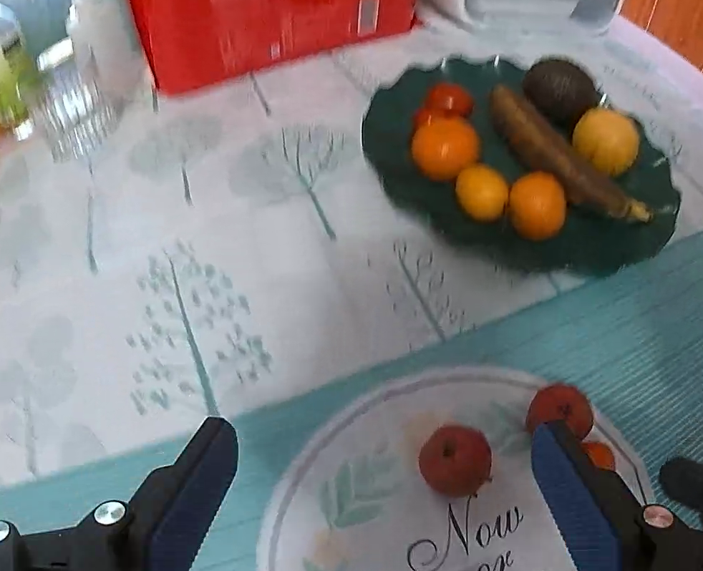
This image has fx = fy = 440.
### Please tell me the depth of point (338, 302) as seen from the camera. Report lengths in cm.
Approximately 24.7 centimeters.

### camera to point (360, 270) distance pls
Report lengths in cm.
Maybe 25.8 centimeters.

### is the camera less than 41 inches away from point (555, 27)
Yes.

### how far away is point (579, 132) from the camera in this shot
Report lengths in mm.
About 276 millimeters from the camera.

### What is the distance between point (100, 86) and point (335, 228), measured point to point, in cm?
roughly 29.8 centimeters

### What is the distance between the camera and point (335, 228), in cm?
27.6 centimeters.

